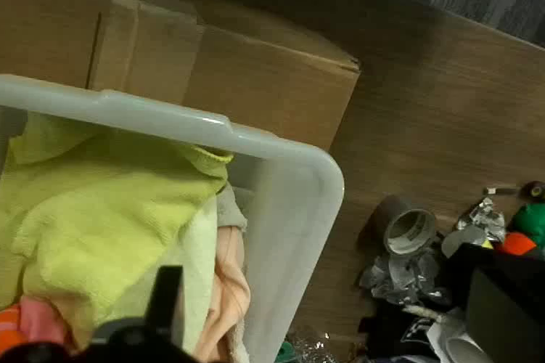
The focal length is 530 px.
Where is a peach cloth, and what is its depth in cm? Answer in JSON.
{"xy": [223, 315], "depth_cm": 40.7}
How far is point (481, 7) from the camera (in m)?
1.484
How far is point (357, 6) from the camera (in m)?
0.677
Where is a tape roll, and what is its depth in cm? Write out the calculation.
Location: (404, 222)
Endpoints: (374, 214), (429, 242)
Apparent span = sqrt((429 - 374)^2 + (242 - 214)^2) = 62 px
Physical span ≈ 10.1 cm
Depth = focal length * physical span / apparent span = 530 * 10.1 / 62 = 86.3 cm
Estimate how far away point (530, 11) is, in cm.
151.8
